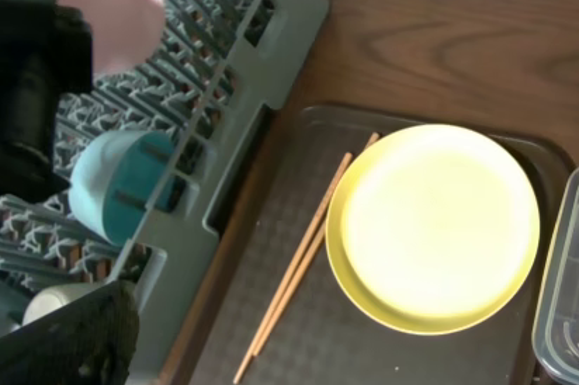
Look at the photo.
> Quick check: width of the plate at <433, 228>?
About 7 in.
